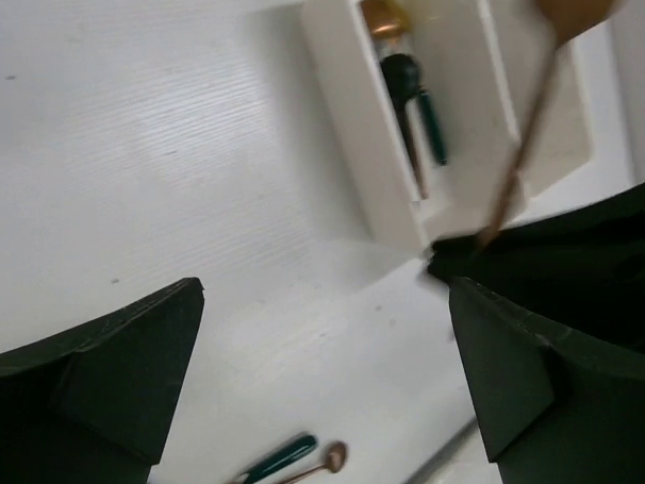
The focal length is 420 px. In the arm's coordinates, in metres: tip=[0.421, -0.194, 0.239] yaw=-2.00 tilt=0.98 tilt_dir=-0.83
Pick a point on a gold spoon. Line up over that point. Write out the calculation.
Gold spoon: at (337, 453)
Where the gripper would land: (197, 258)
Gap right in the image ≈ 0.136 m
Gap up in the image ≈ -0.205 m
Image right, in the arm's axes = (cos(yaw), sin(yaw)) = (cos(-2.00), sin(-2.00)) = (-0.416, -0.909)
Image up, in the arm's axes = (-sin(yaw), cos(yaw)) = (0.909, -0.416)
Move = gap right × image right + gap up × image up = 0.136 × (-0.416, -0.909) + (-0.205) × (0.909, -0.416) = (-0.243, -0.038) m
Goal = tip + move = (0.421, -0.194) + (-0.243, -0.038) = (0.178, -0.232) m
Distance to move = √((-0.243)² + (-0.038)²) = 0.246 m
Already lined up (within 0.02 m)? 0.246 ≥ 0.02, so no
